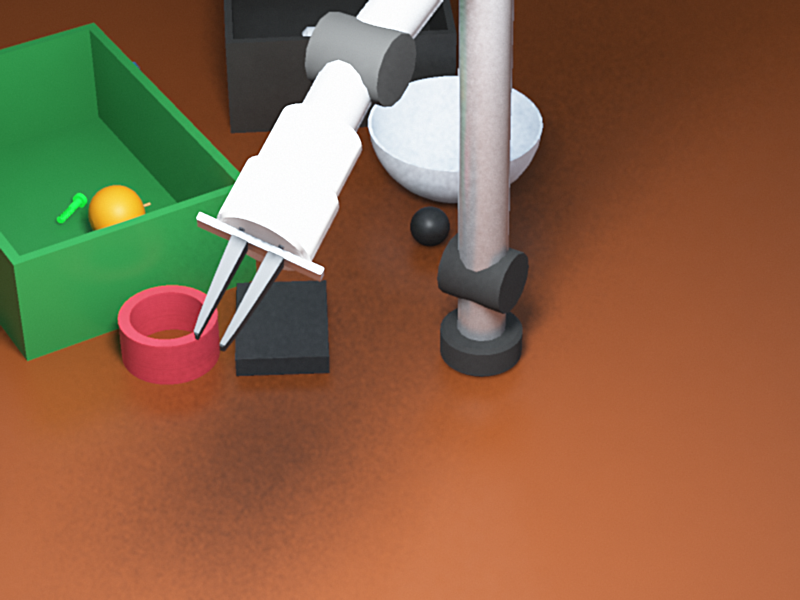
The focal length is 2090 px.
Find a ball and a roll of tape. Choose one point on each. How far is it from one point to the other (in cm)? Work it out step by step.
Ball: pixel (430, 226), depth ≈ 221.3 cm
Roll of tape: pixel (169, 353), depth ≈ 203.7 cm
Difference in the image plane ≈ 28.8 cm
Depth difference = 221.3 - 203.7 = 17.6 cm
Total distance = √(difference in the image plane² + depth difference²) = √(28.8² + 17.6²) = 33.8 cm
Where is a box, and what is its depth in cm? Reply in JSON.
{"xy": [285, 331], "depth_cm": 209.0}
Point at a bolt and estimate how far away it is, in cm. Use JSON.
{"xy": [77, 203], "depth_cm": 228.2}
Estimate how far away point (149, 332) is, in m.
2.120
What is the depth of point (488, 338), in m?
2.058
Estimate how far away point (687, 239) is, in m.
2.252
